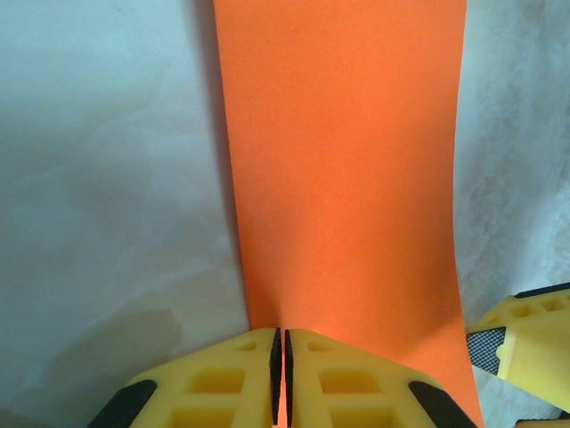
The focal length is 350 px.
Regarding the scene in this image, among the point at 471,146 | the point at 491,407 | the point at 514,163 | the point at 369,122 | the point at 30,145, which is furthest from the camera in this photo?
the point at 491,407

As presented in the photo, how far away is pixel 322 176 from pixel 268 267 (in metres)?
0.028

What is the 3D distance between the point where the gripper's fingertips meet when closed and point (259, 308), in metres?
0.013

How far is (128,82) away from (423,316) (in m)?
0.131

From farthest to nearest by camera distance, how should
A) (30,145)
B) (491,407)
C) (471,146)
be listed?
(491,407) → (471,146) → (30,145)

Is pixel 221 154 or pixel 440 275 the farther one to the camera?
pixel 440 275

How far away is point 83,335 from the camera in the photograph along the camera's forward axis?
6.5 cm

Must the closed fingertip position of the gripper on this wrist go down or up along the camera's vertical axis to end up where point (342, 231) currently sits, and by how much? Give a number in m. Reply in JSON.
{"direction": "up", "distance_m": 0.030}

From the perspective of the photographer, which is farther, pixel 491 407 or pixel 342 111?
pixel 491 407

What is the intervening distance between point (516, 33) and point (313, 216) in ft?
0.436

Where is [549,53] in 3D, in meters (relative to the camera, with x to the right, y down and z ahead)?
(0.136, -0.082, 0.175)

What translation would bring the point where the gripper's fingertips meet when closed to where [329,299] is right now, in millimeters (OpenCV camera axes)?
(14, -10, 10)

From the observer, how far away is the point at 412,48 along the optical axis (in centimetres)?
10.8

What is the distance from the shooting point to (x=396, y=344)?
130 mm

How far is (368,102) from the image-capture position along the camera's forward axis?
3.95 inches

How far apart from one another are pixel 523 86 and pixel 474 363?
0.130 meters

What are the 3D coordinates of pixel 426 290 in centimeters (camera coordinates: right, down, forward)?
(5.8, 2.9, 13.8)

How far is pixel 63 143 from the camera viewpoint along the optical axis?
0.189ft

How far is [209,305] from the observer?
8.1 cm

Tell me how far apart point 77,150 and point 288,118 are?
0.046 m

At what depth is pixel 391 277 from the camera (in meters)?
0.122

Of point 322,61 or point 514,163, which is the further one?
point 514,163

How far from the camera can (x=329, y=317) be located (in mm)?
105

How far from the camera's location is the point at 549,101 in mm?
187

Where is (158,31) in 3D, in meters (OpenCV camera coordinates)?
(-0.022, -0.034, 0.064)

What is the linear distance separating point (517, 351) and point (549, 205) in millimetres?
118

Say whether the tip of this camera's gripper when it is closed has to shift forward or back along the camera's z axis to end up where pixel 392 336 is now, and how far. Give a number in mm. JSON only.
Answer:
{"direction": "forward", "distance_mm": 34}
